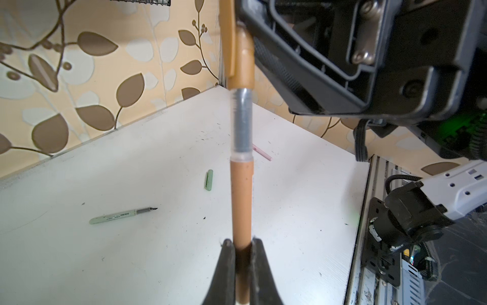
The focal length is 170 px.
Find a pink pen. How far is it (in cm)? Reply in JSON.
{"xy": [262, 152], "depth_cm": 53.9}
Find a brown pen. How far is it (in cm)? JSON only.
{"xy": [241, 200], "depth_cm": 7.7}
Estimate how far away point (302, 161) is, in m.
0.541
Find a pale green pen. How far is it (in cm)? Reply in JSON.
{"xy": [119, 215], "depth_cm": 35.5}
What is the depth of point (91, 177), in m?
0.408
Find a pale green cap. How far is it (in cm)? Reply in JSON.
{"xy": [208, 180], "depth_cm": 43.9}
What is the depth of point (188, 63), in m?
0.662
